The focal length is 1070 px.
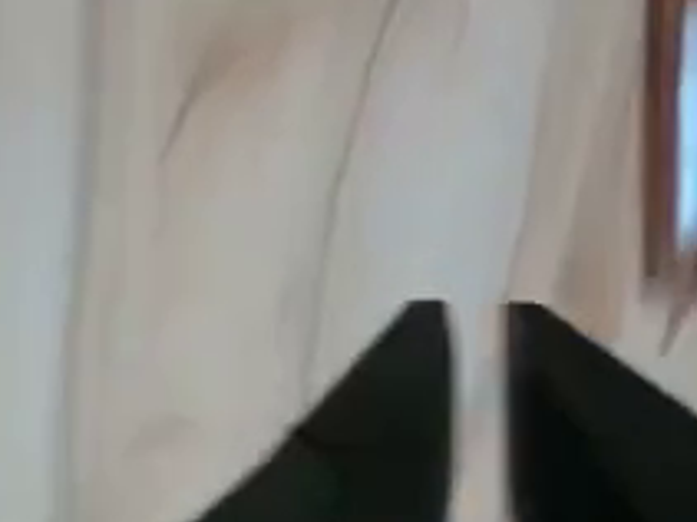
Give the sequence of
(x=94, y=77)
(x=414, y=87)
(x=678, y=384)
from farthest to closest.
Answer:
(x=678, y=384), (x=414, y=87), (x=94, y=77)

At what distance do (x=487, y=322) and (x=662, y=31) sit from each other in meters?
0.094

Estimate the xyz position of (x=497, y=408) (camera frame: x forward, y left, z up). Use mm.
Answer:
(93, -13, -12)

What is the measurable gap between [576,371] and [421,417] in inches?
0.59

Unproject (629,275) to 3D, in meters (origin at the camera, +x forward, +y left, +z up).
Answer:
(0.355, -0.093, -0.004)

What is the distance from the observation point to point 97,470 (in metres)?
0.330

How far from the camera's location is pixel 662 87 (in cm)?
17.5

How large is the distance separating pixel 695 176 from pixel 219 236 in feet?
0.522

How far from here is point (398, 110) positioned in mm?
301

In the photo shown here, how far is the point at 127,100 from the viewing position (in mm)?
278

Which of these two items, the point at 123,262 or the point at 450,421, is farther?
the point at 123,262

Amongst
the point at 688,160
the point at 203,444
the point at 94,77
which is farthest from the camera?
the point at 203,444

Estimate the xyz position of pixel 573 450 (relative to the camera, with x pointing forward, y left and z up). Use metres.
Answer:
(0.073, -0.015, -0.013)

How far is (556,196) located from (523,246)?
0.062ft

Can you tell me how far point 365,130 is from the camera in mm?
301

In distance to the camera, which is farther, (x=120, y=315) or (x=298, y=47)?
(x=120, y=315)

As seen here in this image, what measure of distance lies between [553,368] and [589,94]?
24.5 cm

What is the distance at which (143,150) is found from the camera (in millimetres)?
286

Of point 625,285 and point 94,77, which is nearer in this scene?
point 94,77

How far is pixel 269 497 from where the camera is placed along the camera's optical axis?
0.221 ft

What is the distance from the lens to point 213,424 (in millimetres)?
335

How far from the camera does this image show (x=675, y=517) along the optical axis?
63mm

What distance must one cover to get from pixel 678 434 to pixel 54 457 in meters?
0.276
